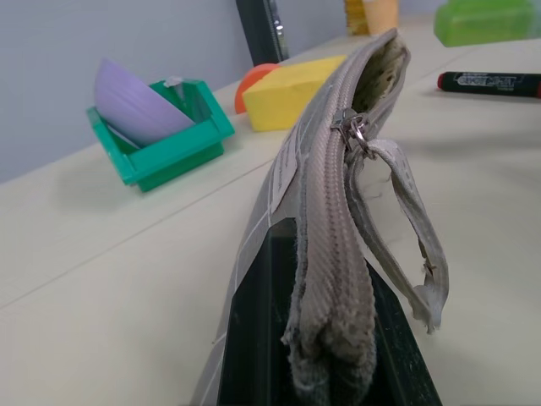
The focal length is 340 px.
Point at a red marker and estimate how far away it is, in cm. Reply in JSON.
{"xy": [494, 82], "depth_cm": 30.2}
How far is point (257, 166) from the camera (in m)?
0.323
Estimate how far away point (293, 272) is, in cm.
6.7
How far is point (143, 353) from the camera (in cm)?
16.8
